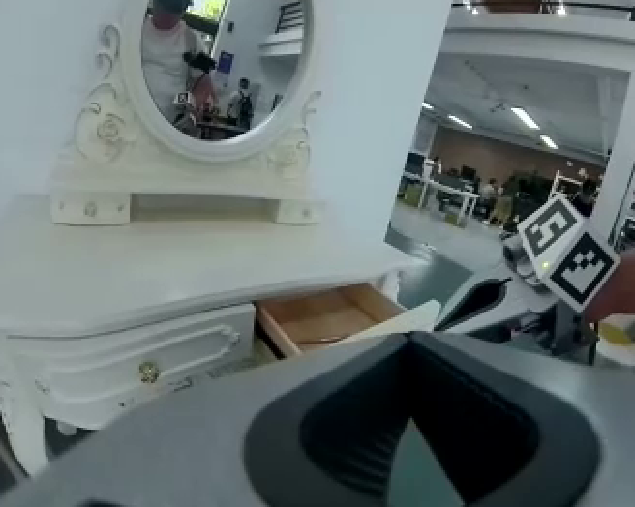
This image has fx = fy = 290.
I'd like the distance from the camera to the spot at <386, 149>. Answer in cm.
112.7
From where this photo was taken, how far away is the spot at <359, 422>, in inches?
3.4
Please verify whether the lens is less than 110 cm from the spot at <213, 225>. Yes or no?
yes
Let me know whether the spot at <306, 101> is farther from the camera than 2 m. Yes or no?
no
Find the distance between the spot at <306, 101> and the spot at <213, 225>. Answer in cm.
45.6
